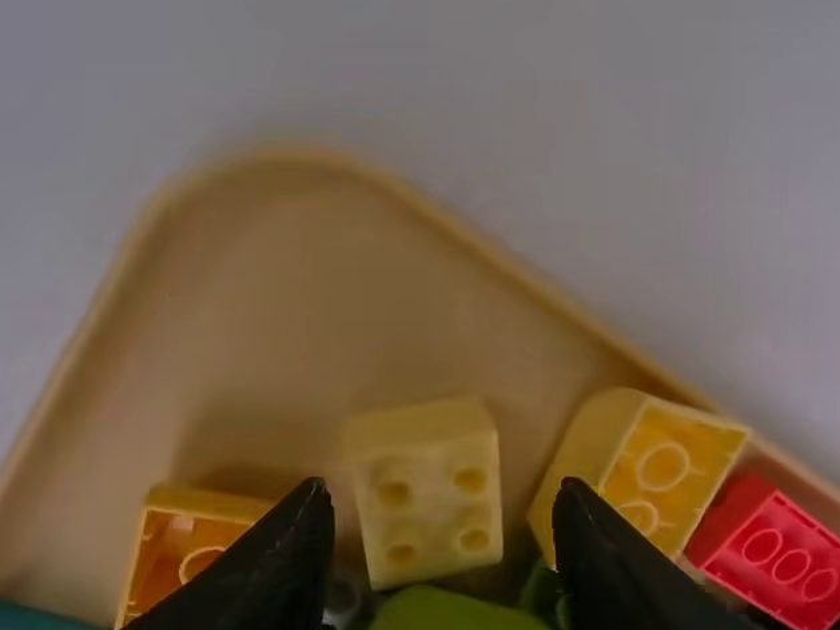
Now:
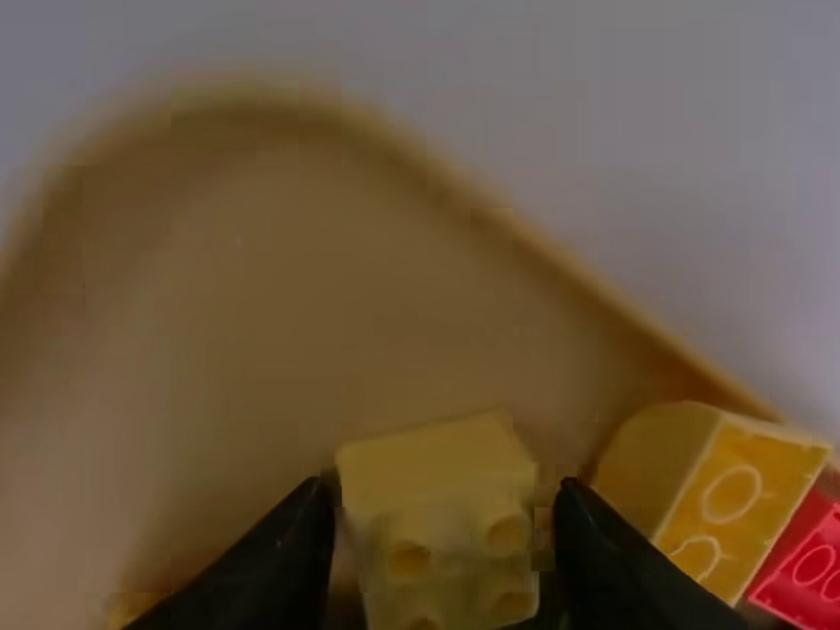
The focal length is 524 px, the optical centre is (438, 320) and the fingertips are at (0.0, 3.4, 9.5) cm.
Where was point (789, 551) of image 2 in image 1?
[733, 529]
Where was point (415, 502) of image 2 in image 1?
[400, 452]
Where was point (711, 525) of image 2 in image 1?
[647, 492]
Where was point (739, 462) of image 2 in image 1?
[666, 439]
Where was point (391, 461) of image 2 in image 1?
[386, 423]
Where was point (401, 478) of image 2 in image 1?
[391, 435]
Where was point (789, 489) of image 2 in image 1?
[714, 466]
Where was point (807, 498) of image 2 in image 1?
[734, 476]
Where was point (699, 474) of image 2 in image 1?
[628, 445]
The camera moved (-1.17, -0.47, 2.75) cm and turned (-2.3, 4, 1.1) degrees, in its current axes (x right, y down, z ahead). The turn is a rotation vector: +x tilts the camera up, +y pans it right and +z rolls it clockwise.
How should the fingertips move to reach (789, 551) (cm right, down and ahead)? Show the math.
In image 1: (733, 529)
Lens distortion: small
With the camera's turn undone = (733, 529) rotated by (2.3, -4, -1.1) degrees = (686, 493)
Parallax in x = 686 - 789 = -103 px
Pixels from centre = 686 - 438 = 248 px
Depth = (focal length * move right - pixels from centre * move ahead) / parallax = (524 * (-1.17) - 248 * 2.75) / (-103) = (-613.08 - 682) / (-103) = -1295.08 / (-103) = 12.6 cm
Right of the camera ~ 8.6 cm
Down from the camera ~ 5.7 cm
From the fingertips = (right, down, depth) - fingertips = (8.6, 5.7, 12.6) - (0.0, 3.4, 9.5) = (8.6, 2.3, 3.1) cm
Between the fingers? no
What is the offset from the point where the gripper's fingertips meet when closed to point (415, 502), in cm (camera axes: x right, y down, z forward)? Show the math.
In image 1: (400, 452)
Lens distortion: small
With the camera's turn undone = (400, 452) rotated by (2.3, -4, -1.1) degrees = (366, 432)
Parallax in y = 432 - 502 = -70 px
Pixels from centre = 432 - 320 = 112 px
Depth = (focal length * move down - pixels from centre * move ahead) / parallax = (524 * (-0.47) - 112 * 2.75) / (-70) = (-246.28 - 308) / (-70) = -554.28 / (-70) = 7.9 cm
Right of the camera = (x - centre x) * depth / focal length = (415 - 438) * 7.9 / 524 = -0.3 cm
Down from the camera = (y - centre y) * depth / focal length = (502 - 320) * 7.9 / 524 = 2.7 cm
From the fingertips = (right, down, depth) - fingertips = (-0.3, 2.7, 7.9) - (0.0, 3.4, 9.5) = (-0.3, -0.7, -1.6) cm
Between the fingers? maybe
